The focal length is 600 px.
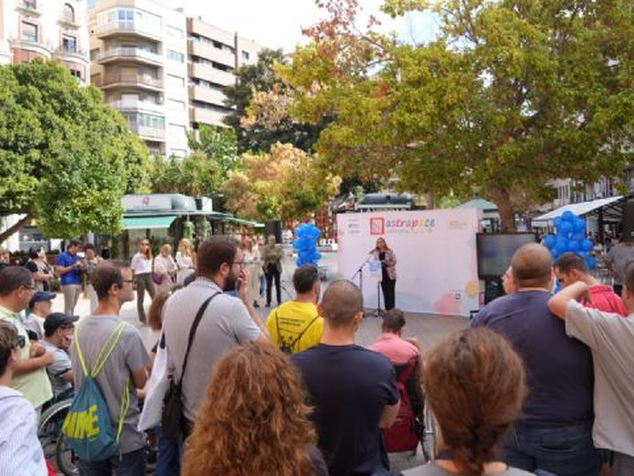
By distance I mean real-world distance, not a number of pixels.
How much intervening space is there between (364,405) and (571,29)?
12202mm

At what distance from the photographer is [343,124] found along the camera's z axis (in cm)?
1314

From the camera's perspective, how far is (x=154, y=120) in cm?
5314

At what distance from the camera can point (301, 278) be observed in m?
4.11

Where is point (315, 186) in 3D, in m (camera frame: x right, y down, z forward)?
(-0.02, -1.24, 14.43)

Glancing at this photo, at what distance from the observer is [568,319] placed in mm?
2739

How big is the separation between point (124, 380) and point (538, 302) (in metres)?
2.42

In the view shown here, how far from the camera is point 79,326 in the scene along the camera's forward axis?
3745mm

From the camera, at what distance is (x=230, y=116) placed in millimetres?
48082

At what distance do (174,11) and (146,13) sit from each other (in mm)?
4316

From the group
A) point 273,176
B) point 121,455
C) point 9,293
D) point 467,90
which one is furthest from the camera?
point 273,176

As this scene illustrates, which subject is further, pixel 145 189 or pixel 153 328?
pixel 145 189

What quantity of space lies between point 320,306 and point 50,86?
97.7ft

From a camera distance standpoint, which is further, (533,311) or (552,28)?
(552,28)

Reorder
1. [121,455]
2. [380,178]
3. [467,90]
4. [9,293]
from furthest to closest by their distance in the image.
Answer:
[380,178]
[467,90]
[9,293]
[121,455]

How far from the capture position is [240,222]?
34.1 metres

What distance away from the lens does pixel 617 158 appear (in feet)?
39.6

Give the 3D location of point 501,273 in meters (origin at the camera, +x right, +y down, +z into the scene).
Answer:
(3.51, 0.68, 11.20)

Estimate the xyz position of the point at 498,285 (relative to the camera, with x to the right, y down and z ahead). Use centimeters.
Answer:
(338, 88, 1096)

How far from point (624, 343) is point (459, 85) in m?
9.73

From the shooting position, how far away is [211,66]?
6293 centimetres

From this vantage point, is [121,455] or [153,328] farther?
[153,328]

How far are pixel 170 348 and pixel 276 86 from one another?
18.3 m
